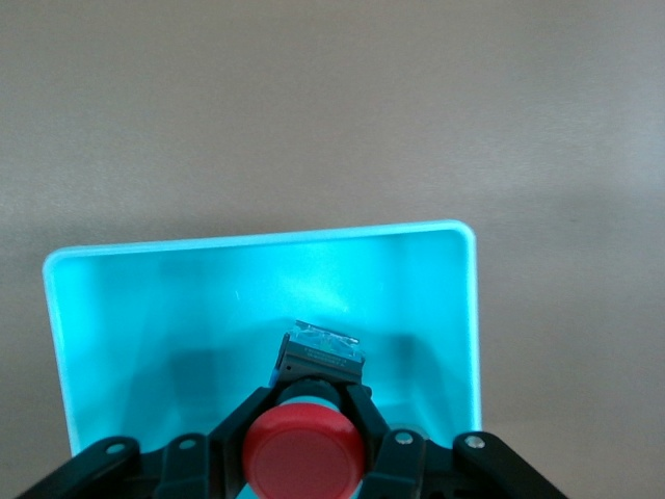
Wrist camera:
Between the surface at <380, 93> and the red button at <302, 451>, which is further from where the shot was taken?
the surface at <380, 93>
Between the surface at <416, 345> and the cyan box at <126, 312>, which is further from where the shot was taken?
the surface at <416, 345>
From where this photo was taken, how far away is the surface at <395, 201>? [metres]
0.203 metres
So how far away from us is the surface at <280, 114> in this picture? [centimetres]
19.6 centimetres
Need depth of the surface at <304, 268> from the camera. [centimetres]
20.4 centimetres
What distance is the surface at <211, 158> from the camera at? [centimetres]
19.6 centimetres
